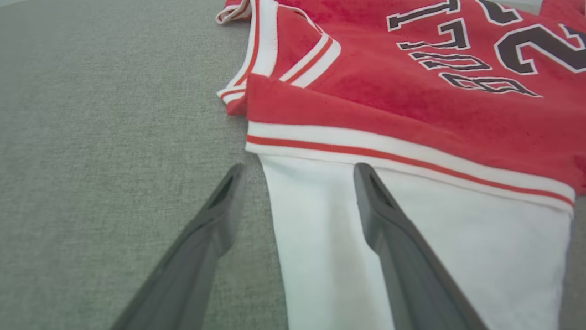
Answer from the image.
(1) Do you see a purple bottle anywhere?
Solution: No.
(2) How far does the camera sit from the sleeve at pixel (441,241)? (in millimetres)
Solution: About 120 mm.
